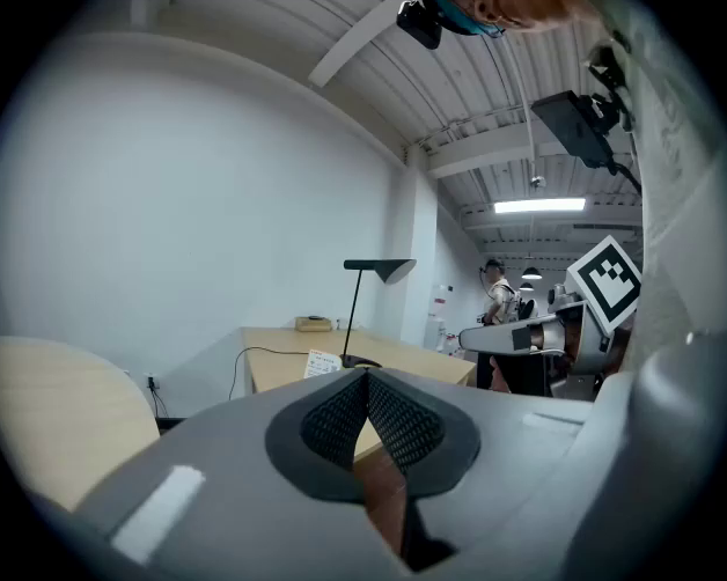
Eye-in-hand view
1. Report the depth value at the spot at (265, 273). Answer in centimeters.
100.7 centimeters.
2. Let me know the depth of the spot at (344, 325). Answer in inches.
53.5 inches.
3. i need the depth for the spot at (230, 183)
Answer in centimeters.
77.5 centimeters.
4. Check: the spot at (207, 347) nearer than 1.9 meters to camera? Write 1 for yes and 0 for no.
1
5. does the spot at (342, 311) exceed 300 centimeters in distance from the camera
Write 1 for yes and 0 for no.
0
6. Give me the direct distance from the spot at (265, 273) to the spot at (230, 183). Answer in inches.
23.3 inches.
